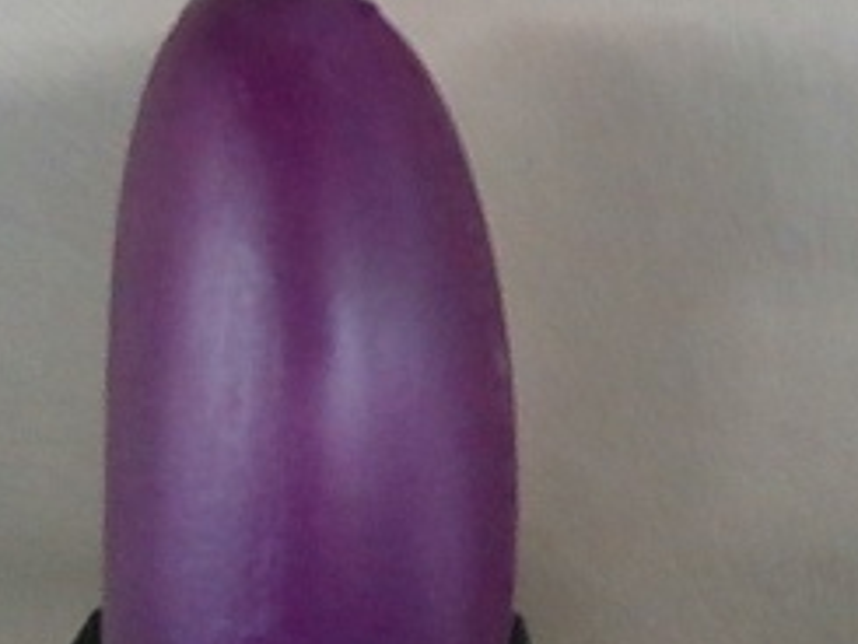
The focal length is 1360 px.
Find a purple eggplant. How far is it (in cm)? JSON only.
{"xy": [313, 456], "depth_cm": 11.4}
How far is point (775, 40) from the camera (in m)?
0.18
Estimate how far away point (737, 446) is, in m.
0.18
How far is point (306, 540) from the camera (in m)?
0.11
